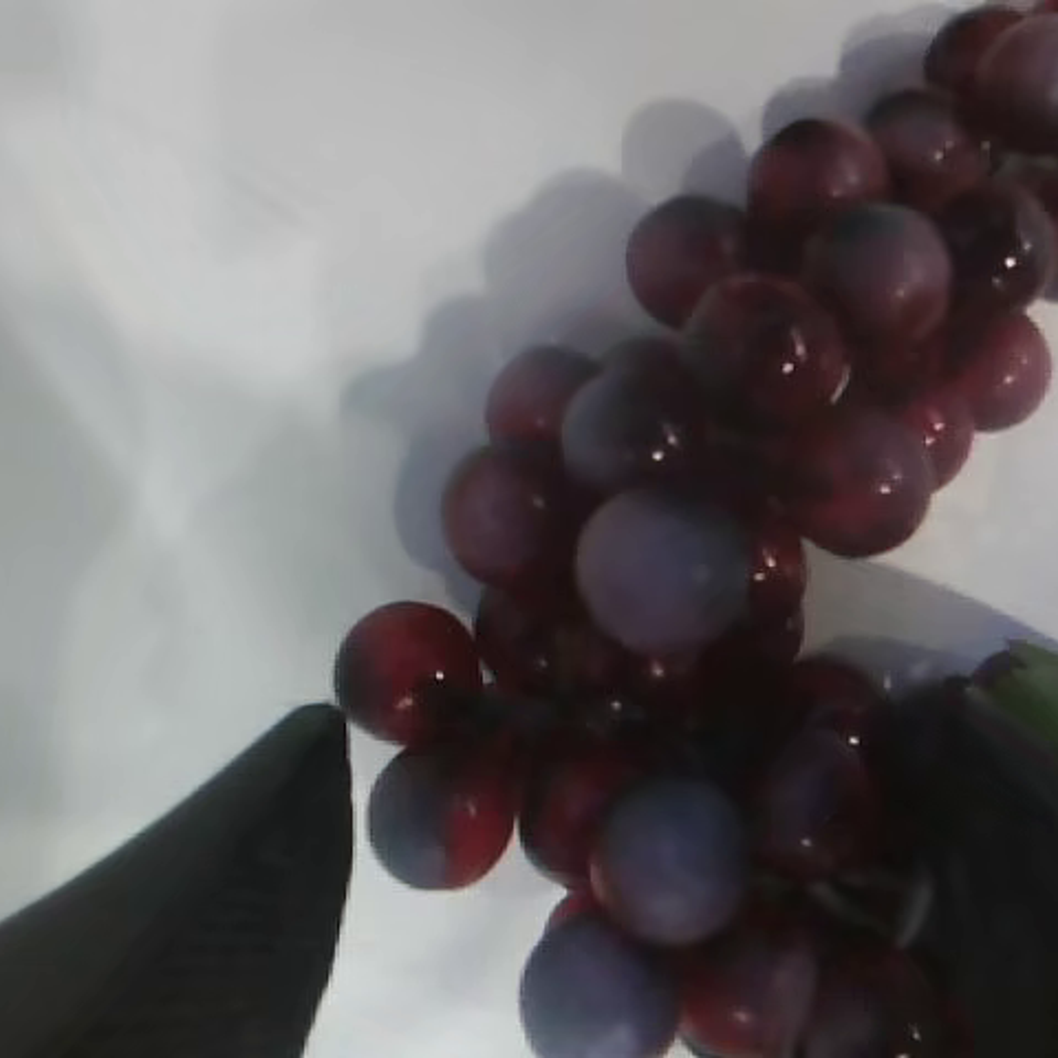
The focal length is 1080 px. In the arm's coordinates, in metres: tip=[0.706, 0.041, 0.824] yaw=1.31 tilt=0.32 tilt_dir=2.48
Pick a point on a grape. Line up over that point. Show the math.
Grape: pixel (673, 849)
Where the gripper would land: (642, 778)
Gap right in the image ≈ 0.003 m
Gap up in the image ≈ -0.007 m
Image right, in the arm's axes = (cos(yaw), sin(yaw)) = (cos(1.31), sin(1.31)) = (0.258, 0.966)
Image up, in the arm's axes = (-sin(yaw), cos(yaw)) = (-0.966, 0.258)
Move = gap right × image right + gap up × image up = 0.003 × (0.258, 0.966) + (-0.007) × (-0.966, 0.258) = (0.008, 0.001) m
Goal = tip + move = (0.706, 0.041) + (0.008, 0.001) = (0.714, 0.042) m
Distance to move = √(0.008² + 0.001²) = 0.008 m
Already lined up (within 0.02 m)? 0.008 < 0.02, so yes
